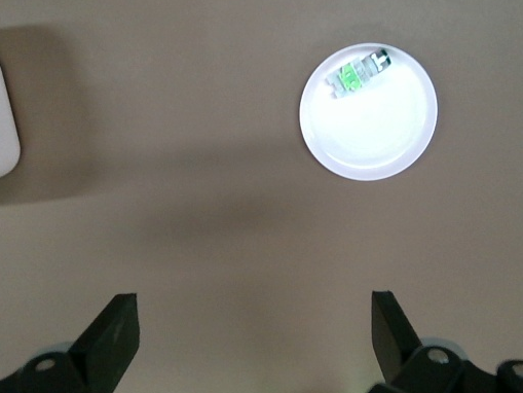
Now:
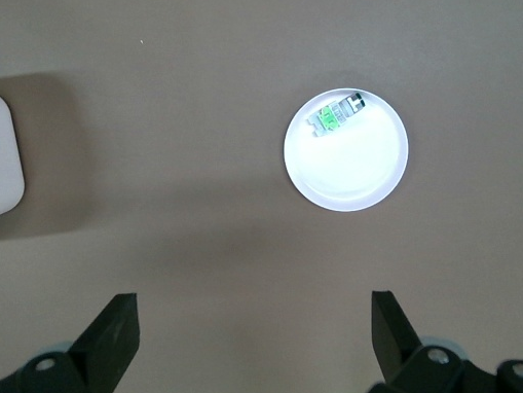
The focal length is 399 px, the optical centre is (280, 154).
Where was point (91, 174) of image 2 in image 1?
[91, 137]
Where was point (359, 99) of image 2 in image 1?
[384, 56]
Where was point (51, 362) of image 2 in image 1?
on the gripper
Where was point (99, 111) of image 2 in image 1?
[97, 68]
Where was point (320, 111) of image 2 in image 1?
[340, 69]
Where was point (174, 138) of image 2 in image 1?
[179, 98]
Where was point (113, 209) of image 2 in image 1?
[115, 174]
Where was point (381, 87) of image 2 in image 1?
[409, 43]
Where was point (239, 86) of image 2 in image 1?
[251, 41]
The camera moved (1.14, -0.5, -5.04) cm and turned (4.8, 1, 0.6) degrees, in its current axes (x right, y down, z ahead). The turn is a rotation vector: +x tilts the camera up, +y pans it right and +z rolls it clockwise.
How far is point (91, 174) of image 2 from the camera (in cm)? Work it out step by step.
Match in image 1: (91, 137)
Lens distortion: small
Corrected for the turn = (91, 137) rotated by (-4.8, -1, -0.6) degrees = (82, 172)
Parallax in x = 82 - 91 = -9 px, too small to triangulate
Depth by eye ≈ 63.1 cm
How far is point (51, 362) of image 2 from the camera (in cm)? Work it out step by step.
Match in image 1: it moves with the camera, so can't triangulate
Depth by eye ≈ 10.4 cm
